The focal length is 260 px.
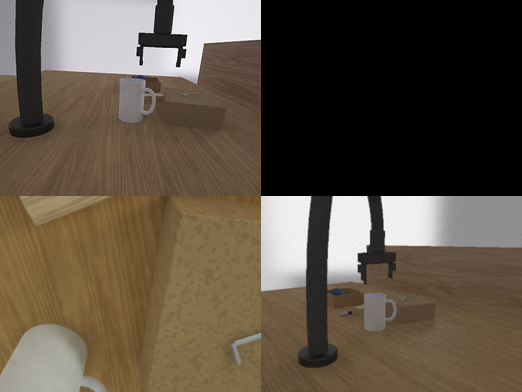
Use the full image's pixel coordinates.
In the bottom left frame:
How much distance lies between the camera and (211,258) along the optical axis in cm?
15.0

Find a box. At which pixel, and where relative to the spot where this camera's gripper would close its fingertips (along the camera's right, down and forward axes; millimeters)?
(226, 295), offset (67, -29, 72)

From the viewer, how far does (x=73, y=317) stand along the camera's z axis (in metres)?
0.249

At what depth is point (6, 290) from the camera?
0.235 metres

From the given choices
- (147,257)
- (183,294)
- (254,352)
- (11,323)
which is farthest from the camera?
(11,323)

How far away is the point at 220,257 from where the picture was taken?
149mm

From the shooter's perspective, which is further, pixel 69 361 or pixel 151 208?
pixel 69 361

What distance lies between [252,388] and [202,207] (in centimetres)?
14.9

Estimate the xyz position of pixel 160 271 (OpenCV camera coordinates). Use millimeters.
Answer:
(22, -17, 190)

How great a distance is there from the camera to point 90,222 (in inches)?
8.01

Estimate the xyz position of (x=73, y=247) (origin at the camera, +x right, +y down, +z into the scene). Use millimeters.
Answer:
(-47, -38, 214)

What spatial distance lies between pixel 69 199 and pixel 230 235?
0.103m

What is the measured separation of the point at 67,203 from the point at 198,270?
0.095 meters

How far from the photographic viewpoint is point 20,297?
239mm

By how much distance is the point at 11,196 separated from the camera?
19.4cm

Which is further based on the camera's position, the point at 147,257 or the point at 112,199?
the point at 147,257

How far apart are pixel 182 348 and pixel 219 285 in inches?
2.15

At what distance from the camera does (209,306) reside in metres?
0.166
